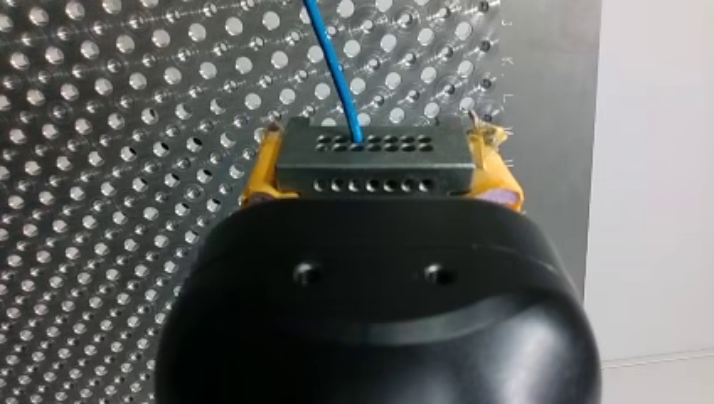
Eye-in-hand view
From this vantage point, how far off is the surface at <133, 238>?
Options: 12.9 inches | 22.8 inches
12.9 inches
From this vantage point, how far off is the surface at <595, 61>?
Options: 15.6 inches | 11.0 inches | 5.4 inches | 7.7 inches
11.0 inches
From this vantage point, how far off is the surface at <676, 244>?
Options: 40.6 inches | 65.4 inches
40.6 inches
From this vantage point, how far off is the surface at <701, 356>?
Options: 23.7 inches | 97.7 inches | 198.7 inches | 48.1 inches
48.1 inches
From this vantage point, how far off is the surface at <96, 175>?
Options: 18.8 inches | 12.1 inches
12.1 inches
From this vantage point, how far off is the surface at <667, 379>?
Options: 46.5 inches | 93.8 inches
46.5 inches
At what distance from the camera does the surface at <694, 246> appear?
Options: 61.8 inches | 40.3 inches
40.3 inches
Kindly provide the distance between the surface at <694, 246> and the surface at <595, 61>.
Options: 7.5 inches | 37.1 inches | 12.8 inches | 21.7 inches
37.1 inches
